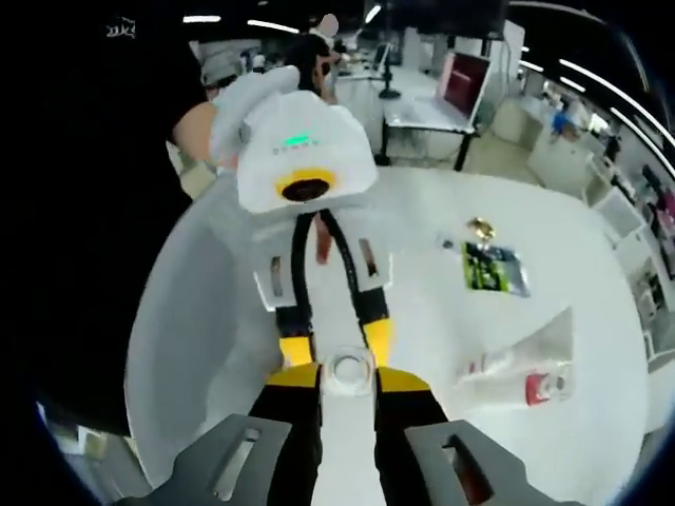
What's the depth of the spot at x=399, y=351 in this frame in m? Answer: 0.306 metres.
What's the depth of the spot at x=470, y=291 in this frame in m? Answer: 0.358 metres.
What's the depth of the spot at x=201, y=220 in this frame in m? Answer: 0.250 metres.
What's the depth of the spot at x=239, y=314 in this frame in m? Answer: 0.314 metres.
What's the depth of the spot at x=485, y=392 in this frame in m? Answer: 0.239 metres.
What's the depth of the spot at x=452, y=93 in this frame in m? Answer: 0.533 metres.
